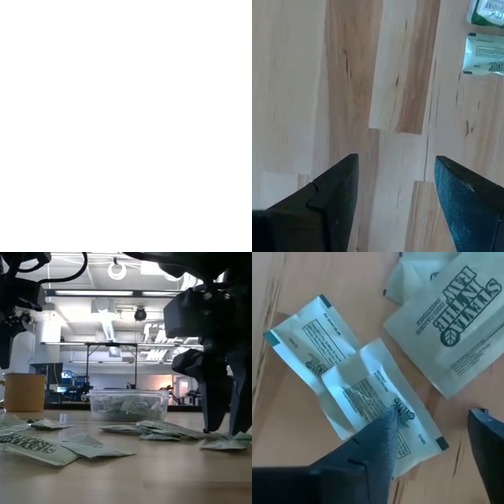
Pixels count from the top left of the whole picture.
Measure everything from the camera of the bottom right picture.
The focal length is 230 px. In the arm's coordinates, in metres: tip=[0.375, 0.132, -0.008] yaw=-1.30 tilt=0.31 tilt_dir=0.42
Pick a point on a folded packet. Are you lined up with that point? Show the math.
Folded packet: pixel (361, 392)
Where the gripper would land: (434, 417)
Offset right in the image ≈ -0.034 m
Offset up in the image ≈ 0.013 m
Image right, in the arm's axes = (cos(yaw), sin(yaw)) = (cos(-1.30), sin(-1.30)) = (0.267, -0.964)
Image up, in the arm's axes = (-sin(yaw), cos(yaw)) = (0.964, 0.267)
Move = offset right * image right + offset up * image up = -0.034 * (0.267, -0.964) + 0.013 * (0.964, 0.267) = (0.003, 0.036) m
New position = tip + move = (0.375, 0.132) + (0.003, 0.036) = (0.378, 0.168) m
Distance to move = sqrt(0.003^2 + 0.036^2) = 0.036 m
Lined up (within 0.02 m)? 0.036 >= 0.02, so no
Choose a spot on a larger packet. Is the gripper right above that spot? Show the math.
Larger packet: pixel (467, 322)
Where the gripper would land: (434, 417)
Offset right in the image ≈ 0.013 m
Offset up in the image ≈ 0.043 m
Image right, in the arm's axes = (cos(yaw), sin(yaw)) = (cos(-1.30), sin(-1.30)) = (0.267, -0.964)
Image up, in the arm's axes = (-sin(yaw), cos(yaw)) = (0.964, 0.267)
Move = offset right * image right + offset up * image up = 0.013 * (0.267, -0.964) + 0.043 * (0.964, 0.267) = (0.045, -0.001) m
New position = tip + move = (0.375, 0.132) + (0.045, -0.001) = (0.420, 0.131) m
Distance to move = sqrt(0.045^2 + (-0.001)^2) = 0.045 m
Lined up (within 0.02 m)? 0.045 >= 0.02, so no
